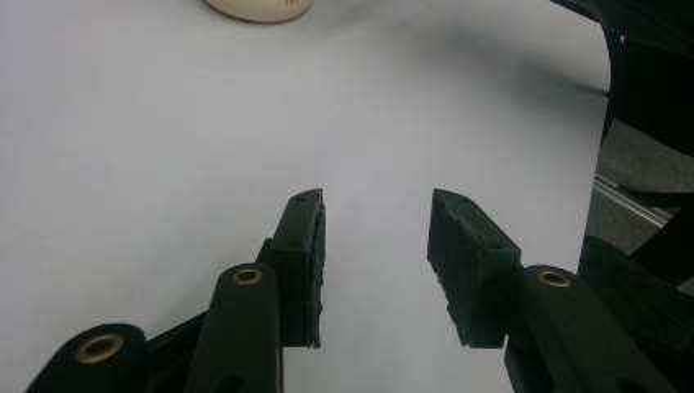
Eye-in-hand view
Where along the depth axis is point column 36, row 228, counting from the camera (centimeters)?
Its depth is about 16.6 cm.
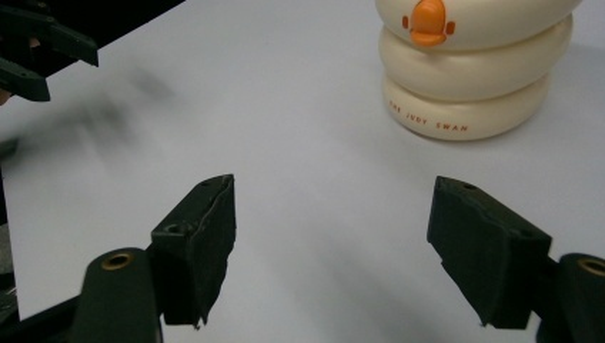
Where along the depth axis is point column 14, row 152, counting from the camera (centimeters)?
Its depth is about 35.4 cm.
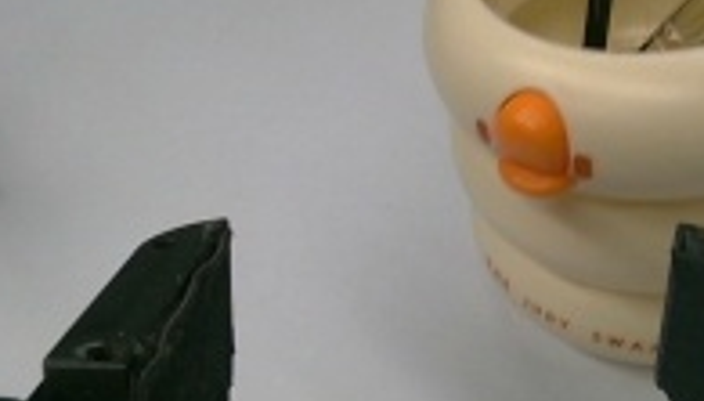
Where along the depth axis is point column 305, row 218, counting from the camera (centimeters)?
Its depth is about 27.7 cm.
